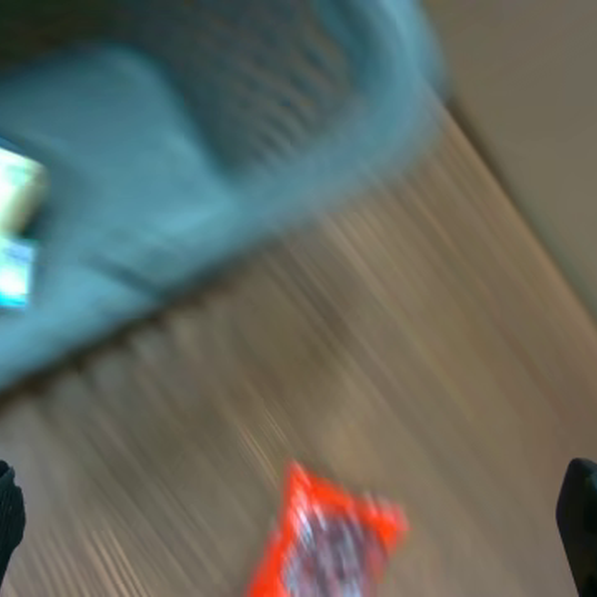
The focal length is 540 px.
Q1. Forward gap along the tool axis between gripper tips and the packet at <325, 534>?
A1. Close to 254 mm.

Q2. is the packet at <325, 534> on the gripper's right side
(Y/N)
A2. Y

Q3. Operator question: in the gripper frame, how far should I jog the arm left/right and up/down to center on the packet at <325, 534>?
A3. The gripper should go 30 mm to the right and 311 mm down.

